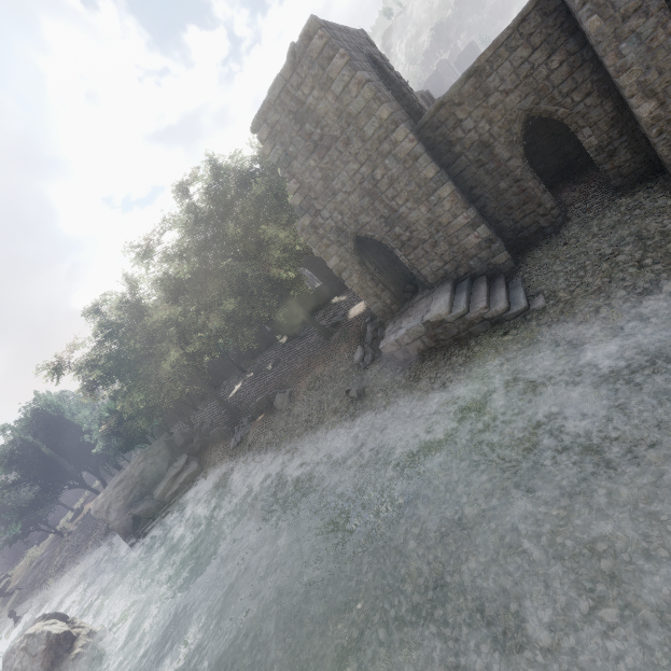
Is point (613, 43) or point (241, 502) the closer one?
point (613, 43)

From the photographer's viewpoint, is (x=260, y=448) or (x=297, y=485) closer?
(x=297, y=485)

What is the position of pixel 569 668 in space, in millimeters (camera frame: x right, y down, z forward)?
(3745, 5339, 5535)

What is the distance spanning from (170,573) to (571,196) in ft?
86.6

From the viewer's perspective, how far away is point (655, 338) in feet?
26.8

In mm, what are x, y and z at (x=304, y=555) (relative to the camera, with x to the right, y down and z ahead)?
(-1081, 7559, 11889)

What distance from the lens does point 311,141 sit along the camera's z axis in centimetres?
1286

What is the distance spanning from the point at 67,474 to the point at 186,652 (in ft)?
90.9

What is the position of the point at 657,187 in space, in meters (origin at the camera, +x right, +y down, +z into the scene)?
(9.92, -4.55, 10.56)

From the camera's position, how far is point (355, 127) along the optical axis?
39.6ft

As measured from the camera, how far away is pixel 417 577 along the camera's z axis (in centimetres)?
841

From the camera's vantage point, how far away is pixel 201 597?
14729 mm

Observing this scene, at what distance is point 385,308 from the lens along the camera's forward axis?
16.1 metres

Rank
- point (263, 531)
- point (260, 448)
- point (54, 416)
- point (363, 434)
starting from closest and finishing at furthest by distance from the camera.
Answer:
1. point (363, 434)
2. point (263, 531)
3. point (260, 448)
4. point (54, 416)

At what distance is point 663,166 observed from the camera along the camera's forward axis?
411 inches

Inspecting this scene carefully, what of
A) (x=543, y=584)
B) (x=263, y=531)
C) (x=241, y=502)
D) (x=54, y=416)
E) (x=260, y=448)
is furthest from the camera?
(x=54, y=416)

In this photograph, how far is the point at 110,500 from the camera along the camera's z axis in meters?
26.0

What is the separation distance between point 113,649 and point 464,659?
1954cm

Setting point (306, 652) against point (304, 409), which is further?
point (304, 409)

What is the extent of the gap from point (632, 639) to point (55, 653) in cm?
2335

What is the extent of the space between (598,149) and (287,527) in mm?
17285

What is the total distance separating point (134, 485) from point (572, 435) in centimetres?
2938

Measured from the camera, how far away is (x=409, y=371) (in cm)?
1410
